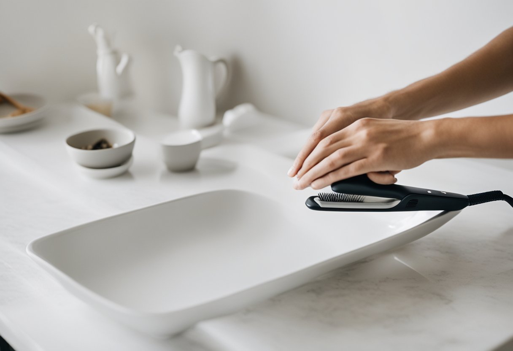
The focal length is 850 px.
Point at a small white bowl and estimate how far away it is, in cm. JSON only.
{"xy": [101, 154], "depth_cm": 153.9}
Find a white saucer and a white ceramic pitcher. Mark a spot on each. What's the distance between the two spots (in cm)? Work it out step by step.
White saucer: pixel (106, 171), depth ~ 154.3 cm
White ceramic pitcher: pixel (198, 87), depth ~ 182.8 cm
Difference in the image plane ~ 23.4 cm
Depth difference = 182.8 - 154.3 = 28.5 cm
Straight-line distance = sqrt(difference in the image plane**2 + depth difference**2) = sqrt(23.4**2 + 28.5**2) = 36.9 cm
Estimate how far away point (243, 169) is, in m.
1.581
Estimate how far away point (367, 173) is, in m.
1.209
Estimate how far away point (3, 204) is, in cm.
147.2
